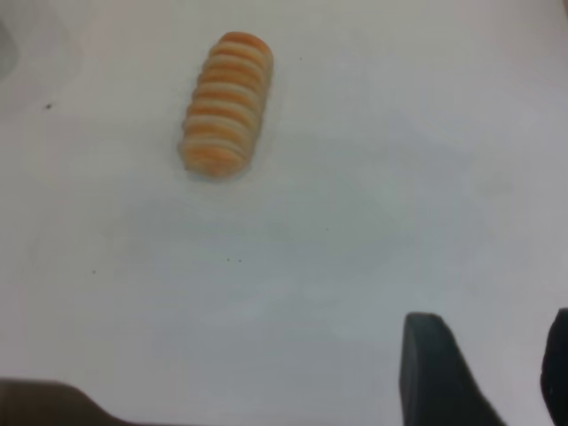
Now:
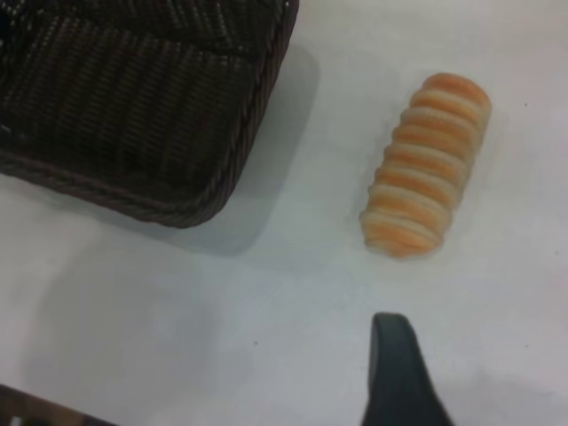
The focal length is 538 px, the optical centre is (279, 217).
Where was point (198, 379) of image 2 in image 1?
[35, 313]
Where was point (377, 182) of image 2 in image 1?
[188, 116]
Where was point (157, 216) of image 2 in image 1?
out of view
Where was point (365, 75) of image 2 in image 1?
[172, 46]
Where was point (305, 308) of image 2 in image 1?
[138, 234]
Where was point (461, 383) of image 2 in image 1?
[277, 271]
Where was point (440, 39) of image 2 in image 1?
[231, 17]
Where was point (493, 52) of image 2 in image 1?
[273, 25]
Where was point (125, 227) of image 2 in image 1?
out of view
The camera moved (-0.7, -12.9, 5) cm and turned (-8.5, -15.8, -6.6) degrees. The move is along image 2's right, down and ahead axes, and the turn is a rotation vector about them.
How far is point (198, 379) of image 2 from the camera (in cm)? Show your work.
In image 1: (35, 313)
Lens distortion: small
With the camera's turn undone = (35, 313) rotated by (8.5, 15.8, 6.6) degrees = (195, 210)
Disparity in y = 210 − 379 = -169 px
Pixels from centre = 210 − 217 = -7 px
Depth = (focal length × move down − pixels from centre × move ahead) ÷ disparity = (538 × (-12.9) − (-7) × 5) ÷ (-169) = (-6940.2 − (-35)) ÷ (-169) = -6905.2 ÷ (-169) = 40.9 cm
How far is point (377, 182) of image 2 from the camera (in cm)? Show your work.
In image 1: (188, 116)
Lens distortion: small
With the camera's turn undone = (188, 116) rotated by (8.5, 15.8, 6.6) degrees = (354, 29)
Disparity in y = 29 − 182 = -153 px
Pixels from centre = 29 − 217 = -188 px
Depth = (focal length × move down − pixels from centre × move ahead) ÷ disparity = (538 × (-12.9) − (-188) × 5) ÷ (-153) = (-6940.2 − (-940)) ÷ (-153) = -6000.2 ÷ (-153) = 39.2 cm
